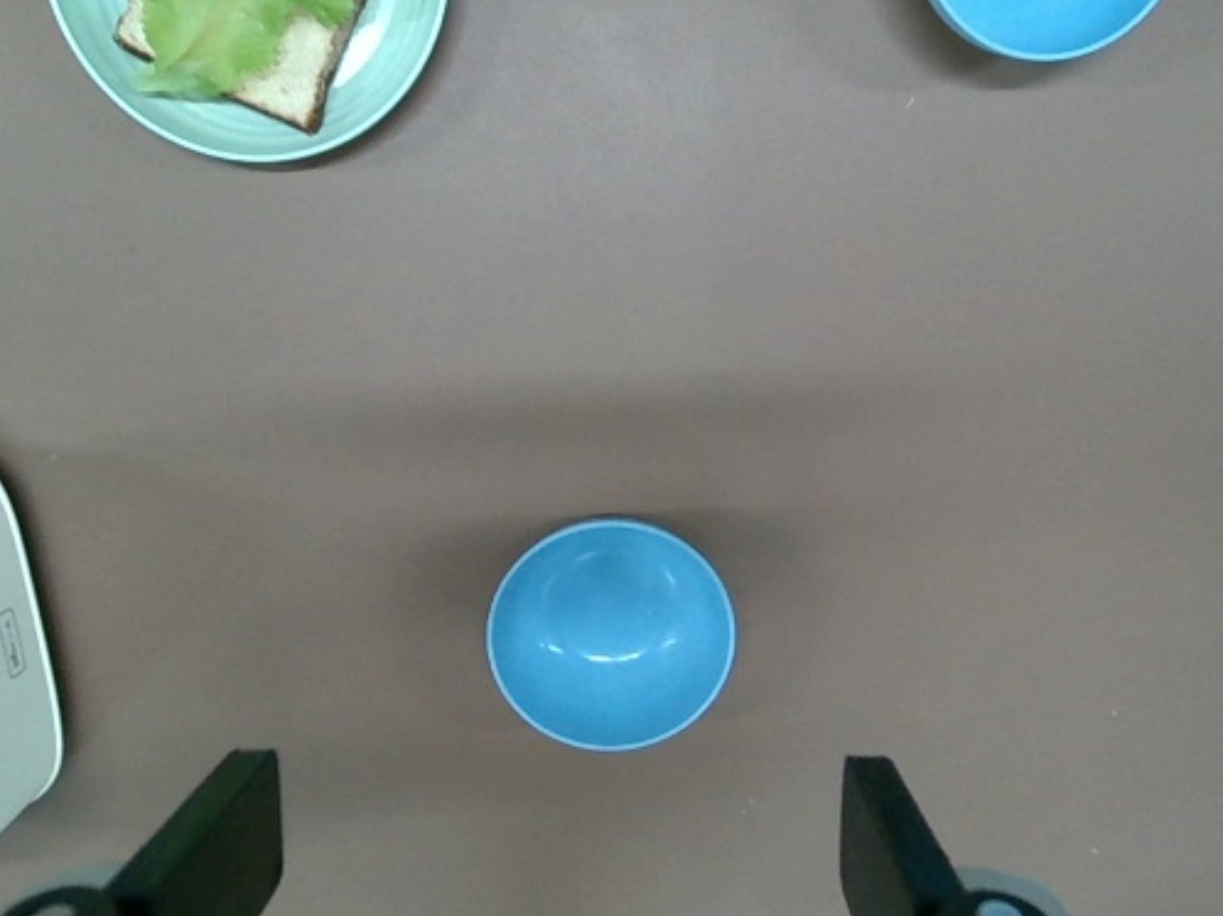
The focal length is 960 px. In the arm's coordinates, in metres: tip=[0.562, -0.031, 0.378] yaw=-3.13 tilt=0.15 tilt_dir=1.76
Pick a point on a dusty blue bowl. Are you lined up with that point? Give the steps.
Dusty blue bowl: at (610, 634)
Going straight down, the gripper lands at: (589, 369)
Gap right in the image ≈ 0.007 m
Gap up in the image ≈ -0.157 m
Image right, in the arm's axes = (cos(yaw), sin(yaw)) = (cos(-3.13), sin(-3.13)) = (-1.000, -0.012)
Image up, in the arm's axes = (-sin(yaw), cos(yaw)) = (0.012, -1.000)
Move = gap right × image right + gap up × image up = 0.007 × (-1.000, -0.012) + (-0.157) × (0.012, -1.000) = (-0.009, 0.157) m
Target = tip + move = (0.562, -0.031) + (-0.009, 0.157) = (0.553, 0.126) m
Distance to move = √((-0.009)² + 0.157²) = 0.157 m
Lined up (within 0.02 m)? 0.157 ≥ 0.02, so no
